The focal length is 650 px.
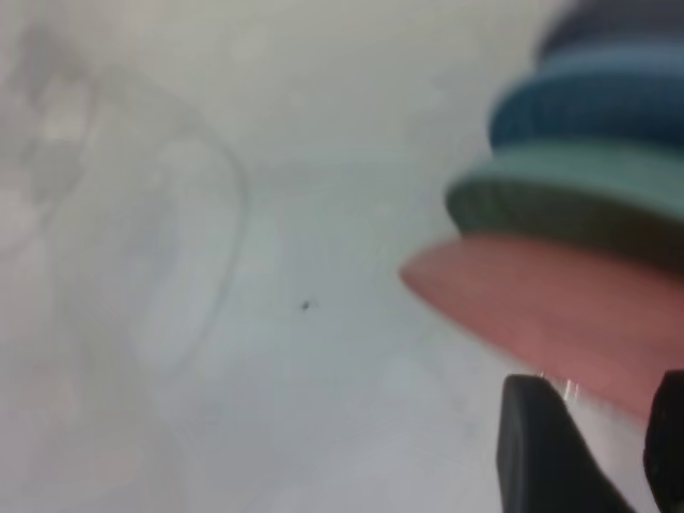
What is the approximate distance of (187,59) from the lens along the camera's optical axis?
1.621 feet

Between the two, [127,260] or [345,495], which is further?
[127,260]

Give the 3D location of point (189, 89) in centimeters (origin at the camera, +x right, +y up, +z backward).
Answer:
(-10.9, 12.9, -48.7)

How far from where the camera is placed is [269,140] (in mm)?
451

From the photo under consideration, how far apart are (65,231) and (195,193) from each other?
4.48 inches

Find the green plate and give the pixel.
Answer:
(565,192)

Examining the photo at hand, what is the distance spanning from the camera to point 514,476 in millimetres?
111

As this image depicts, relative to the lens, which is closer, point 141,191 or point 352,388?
point 352,388

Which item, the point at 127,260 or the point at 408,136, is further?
the point at 127,260

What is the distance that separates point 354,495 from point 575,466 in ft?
1.00

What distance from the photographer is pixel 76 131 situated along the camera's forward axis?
0.52 m

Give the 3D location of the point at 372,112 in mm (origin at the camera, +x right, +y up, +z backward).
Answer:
(24, 98, -428)

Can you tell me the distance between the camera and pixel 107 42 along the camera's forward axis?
525mm

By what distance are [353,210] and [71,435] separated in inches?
10.00

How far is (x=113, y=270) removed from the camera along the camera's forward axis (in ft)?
1.55

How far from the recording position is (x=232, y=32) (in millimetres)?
486

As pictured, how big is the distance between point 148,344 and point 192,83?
7.67 inches

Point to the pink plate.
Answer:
(556,310)

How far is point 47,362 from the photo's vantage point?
0.48 meters
